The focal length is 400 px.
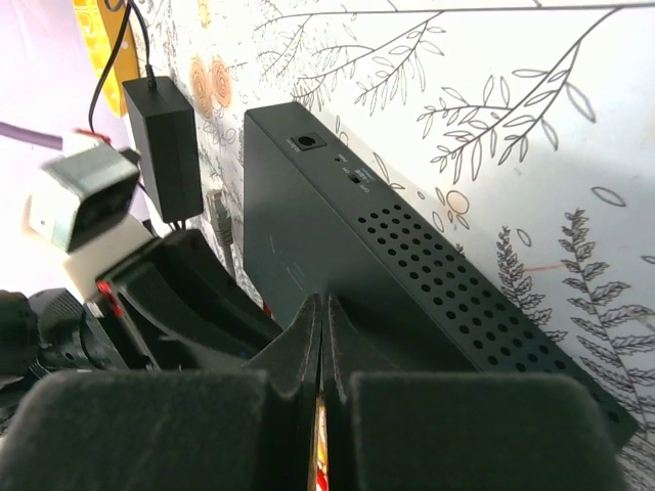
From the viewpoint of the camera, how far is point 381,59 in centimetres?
12.4

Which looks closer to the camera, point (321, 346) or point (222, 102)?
point (321, 346)

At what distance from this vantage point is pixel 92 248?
209mm

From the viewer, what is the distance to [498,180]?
0.340ft

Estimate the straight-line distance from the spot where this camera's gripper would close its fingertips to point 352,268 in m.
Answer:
0.025

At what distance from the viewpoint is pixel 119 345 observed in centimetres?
21.3

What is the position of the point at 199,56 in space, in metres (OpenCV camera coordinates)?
(-0.081, -0.122, 0.251)

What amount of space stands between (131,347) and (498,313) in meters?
0.194

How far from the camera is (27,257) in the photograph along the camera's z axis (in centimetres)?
65.5

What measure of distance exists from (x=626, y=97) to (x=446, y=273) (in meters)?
0.059

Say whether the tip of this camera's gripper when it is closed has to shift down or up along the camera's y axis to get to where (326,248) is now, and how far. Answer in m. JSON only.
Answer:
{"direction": "up", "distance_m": 0.020}

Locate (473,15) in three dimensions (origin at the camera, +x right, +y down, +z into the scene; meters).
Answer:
(0.035, -0.056, 0.095)

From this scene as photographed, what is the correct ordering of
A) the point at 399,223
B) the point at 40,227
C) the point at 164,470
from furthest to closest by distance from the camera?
1. the point at 40,227
2. the point at 399,223
3. the point at 164,470

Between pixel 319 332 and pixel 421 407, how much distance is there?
0.075 m

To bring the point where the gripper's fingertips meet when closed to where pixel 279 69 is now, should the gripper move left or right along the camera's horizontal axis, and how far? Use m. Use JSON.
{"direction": "left", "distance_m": 0.020}

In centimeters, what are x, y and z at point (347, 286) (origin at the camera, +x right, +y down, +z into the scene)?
(0.7, 1.2, 13.6)

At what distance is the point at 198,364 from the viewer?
220mm

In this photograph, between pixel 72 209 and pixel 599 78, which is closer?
pixel 599 78

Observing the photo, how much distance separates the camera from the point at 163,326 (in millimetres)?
198

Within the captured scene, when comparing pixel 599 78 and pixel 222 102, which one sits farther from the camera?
pixel 222 102

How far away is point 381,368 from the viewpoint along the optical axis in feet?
0.268

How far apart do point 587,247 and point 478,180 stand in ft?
0.104

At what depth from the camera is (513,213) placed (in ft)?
0.339

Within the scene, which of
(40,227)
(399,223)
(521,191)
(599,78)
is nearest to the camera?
(599,78)

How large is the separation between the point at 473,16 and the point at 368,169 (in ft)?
0.196

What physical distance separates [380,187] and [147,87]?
0.252 metres

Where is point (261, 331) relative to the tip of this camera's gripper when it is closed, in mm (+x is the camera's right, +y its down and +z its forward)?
(-36, 27, 78)
